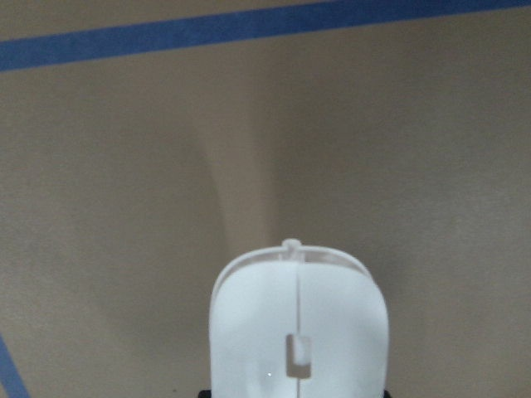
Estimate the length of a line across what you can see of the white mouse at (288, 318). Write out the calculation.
True size ≈ 6.9 cm
Edge pixels: (210, 318), (387, 318)
Size in pixels = 387 - 210 = 177 px
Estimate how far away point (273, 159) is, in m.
0.168
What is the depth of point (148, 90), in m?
0.151
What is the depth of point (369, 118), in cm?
16.3
